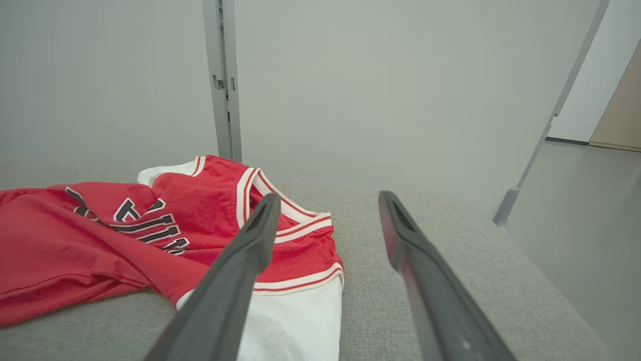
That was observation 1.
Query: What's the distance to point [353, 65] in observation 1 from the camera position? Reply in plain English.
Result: Looks like 683 mm.
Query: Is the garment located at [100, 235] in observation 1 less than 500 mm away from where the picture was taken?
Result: yep
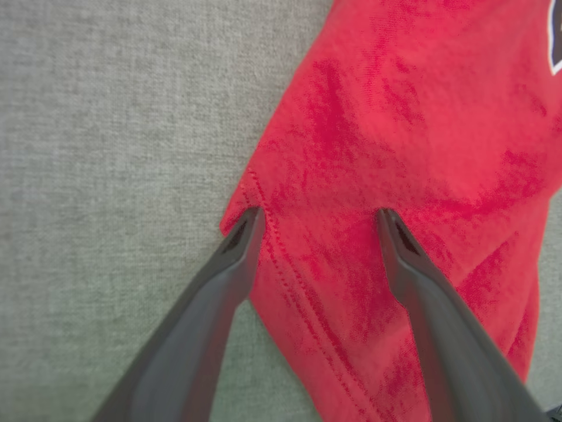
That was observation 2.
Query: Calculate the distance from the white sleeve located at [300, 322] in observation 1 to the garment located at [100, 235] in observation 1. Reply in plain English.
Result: Close to 205 mm.
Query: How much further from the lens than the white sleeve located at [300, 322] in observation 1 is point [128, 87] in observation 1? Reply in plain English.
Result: Point [128, 87] in observation 1 is farther by 527 mm.
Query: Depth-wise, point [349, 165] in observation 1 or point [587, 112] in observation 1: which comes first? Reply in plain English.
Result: Point [349, 165] in observation 1 is nearer.
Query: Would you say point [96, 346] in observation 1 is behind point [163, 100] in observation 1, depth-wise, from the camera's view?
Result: nope
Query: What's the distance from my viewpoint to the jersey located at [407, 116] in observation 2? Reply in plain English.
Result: About 106 mm from the camera.
